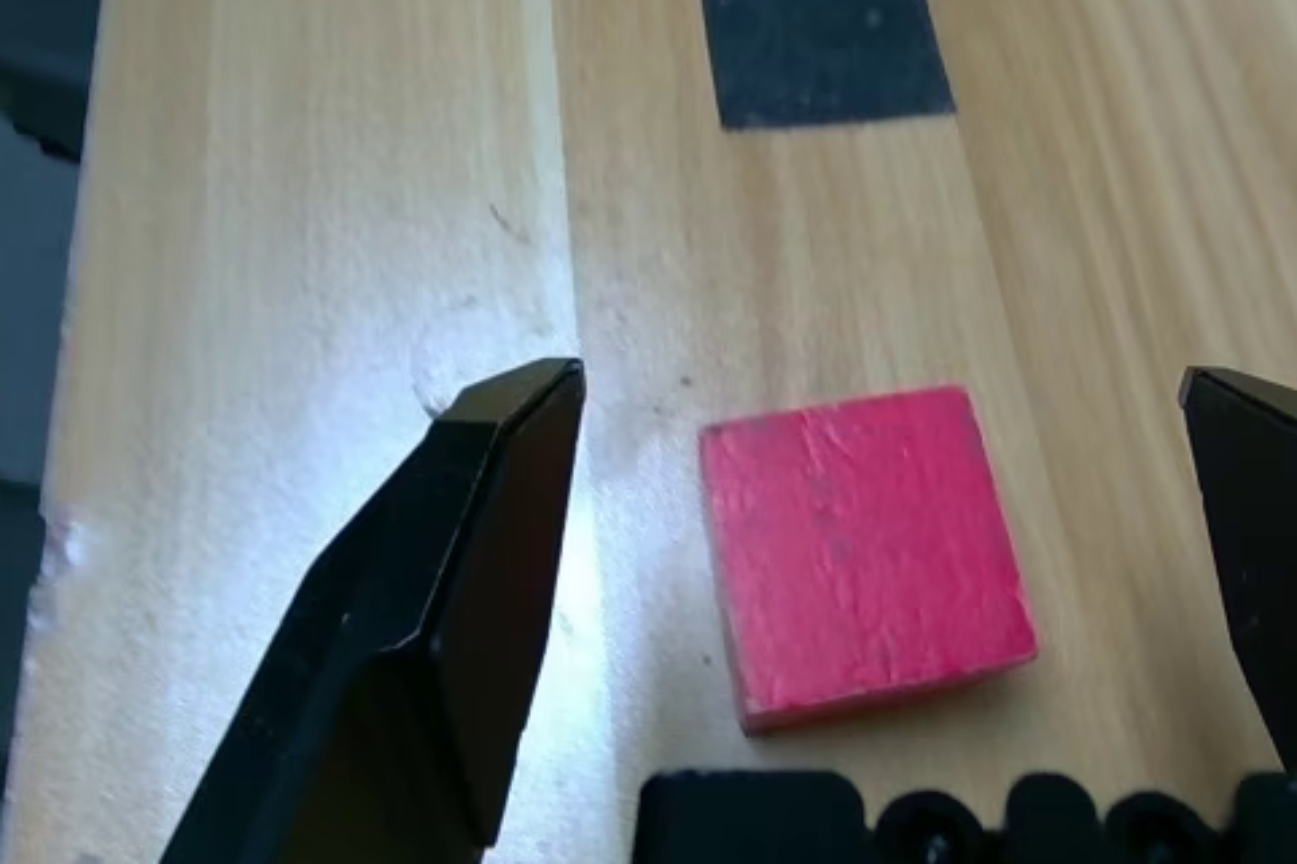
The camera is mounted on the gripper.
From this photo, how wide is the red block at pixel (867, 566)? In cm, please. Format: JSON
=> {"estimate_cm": 4.1}
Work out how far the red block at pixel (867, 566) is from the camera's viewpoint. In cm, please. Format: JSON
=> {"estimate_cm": 14.7}
